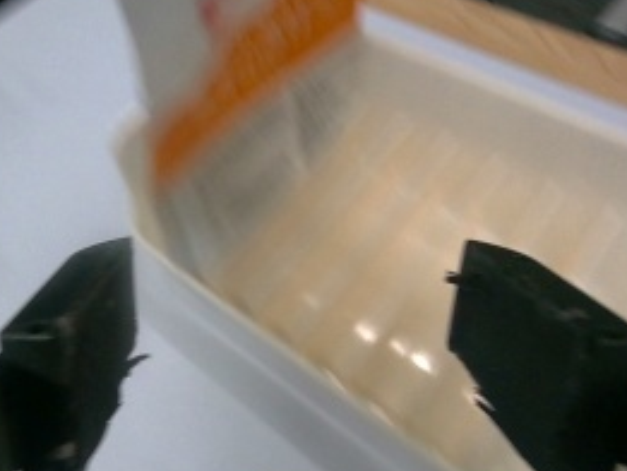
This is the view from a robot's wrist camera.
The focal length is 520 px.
From this vantage point, how far off is the orange-and-white packet at (251, 73), in cm? Reply in plain English.
From where the picture was taken, the orange-and-white packet at (251, 73) is about 24 cm away.

Can you estimate how far pixel (32, 97) is from the orange-and-white packet at (251, 73), in cm? Reply in plain English.
distance from the orange-and-white packet at (251, 73) to pixel (32, 97) is roughly 24 cm

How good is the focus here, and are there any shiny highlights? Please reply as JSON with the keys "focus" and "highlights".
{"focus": "blurry", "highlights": true}

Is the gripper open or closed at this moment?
The gripper is open, with a wide gap between its two dark fingers.

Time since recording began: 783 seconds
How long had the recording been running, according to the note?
783 seconds

How far from the camera would you say pixel (524, 167) is, in cm? Reply in plain English.
Judging by eye, pixel (524, 167) is 32 cm from the camera.

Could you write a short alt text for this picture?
A blurry close-up of a pale, ridged-bottom bin with an orange-and-white packet at one side, seen between two dark gripper fingers.

